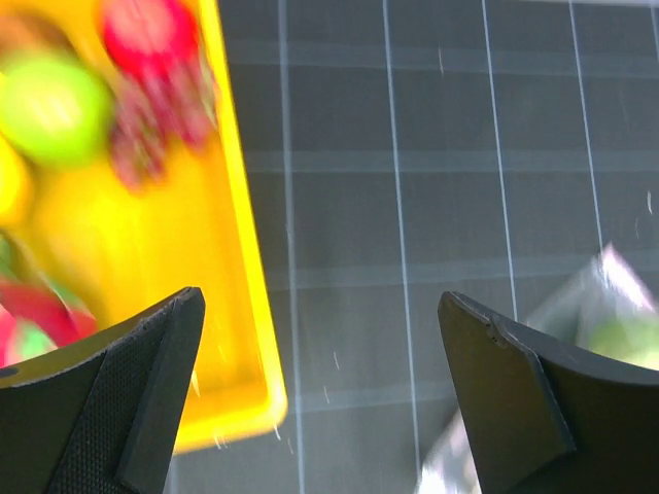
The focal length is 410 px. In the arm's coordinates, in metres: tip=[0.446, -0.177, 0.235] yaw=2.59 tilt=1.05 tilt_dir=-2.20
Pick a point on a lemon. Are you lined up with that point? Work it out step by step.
Lemon: pixel (16, 187)
Going straight down, the gripper lands at: (290, 310)
Error right in the image ≈ -0.208 m
Error up in the image ≈ 0.090 m
Image right, in the arm's axes = (cos(yaw), sin(yaw)) = (cos(2.59), sin(2.59)) = (-0.852, 0.524)
Image up, in the arm's axes = (-sin(yaw), cos(yaw)) = (-0.524, -0.852)
Move = error right · image right + error up · image up = -0.208 · (-0.852, 0.524) + 0.090 · (-0.524, -0.852) = (0.130, -0.186) m
Target = tip + move = (0.446, -0.177) + (0.130, -0.186) = (0.576, -0.363) m
Distance to move = √(0.130² + (-0.186)²) = 0.227 m
Lined up (within 0.02 m)? 0.227 ≥ 0.02, so no
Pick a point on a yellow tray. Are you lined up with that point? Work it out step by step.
Yellow tray: pixel (119, 247)
Going straight down, the gripper lands at: (290, 310)
Error right in the image ≈ -0.144 m
Error up in the image ≈ 0.053 m
Image right, in the arm's axes = (cos(yaw), sin(yaw)) = (cos(2.59), sin(2.59)) = (-0.852, 0.524)
Image up, in the arm's axes = (-sin(yaw), cos(yaw)) = (-0.524, -0.852)
Move = error right · image right + error up · image up = -0.144 · (-0.852, 0.524) + 0.053 · (-0.524, -0.852) = (0.095, -0.121) m
Target = tip + move = (0.446, -0.177) + (0.095, -0.121) = (0.541, -0.298) m
Distance to move = √(0.095² + (-0.121)²) = 0.154 m
Lined up (within 0.02 m)? 0.154 ≥ 0.02, so no
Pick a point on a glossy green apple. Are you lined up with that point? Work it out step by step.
Glossy green apple: pixel (56, 103)
Going straight down, the gripper lands at: (290, 310)
Error right in the image ≈ -0.170 m
Error up in the image ≈ 0.142 m
Image right, in the arm's axes = (cos(yaw), sin(yaw)) = (cos(2.59), sin(2.59)) = (-0.852, 0.524)
Image up, in the arm's axes = (-sin(yaw), cos(yaw)) = (-0.524, -0.852)
Move = error right · image right + error up · image up = -0.170 · (-0.852, 0.524) + 0.142 · (-0.524, -0.852) = (0.070, -0.210) m
Target = tip + move = (0.446, -0.177) + (0.070, -0.210) = (0.516, -0.387) m
Distance to move = √(0.070² + (-0.210)²) = 0.221 m
Lined up (within 0.02 m)? 0.221 ≥ 0.02, so no
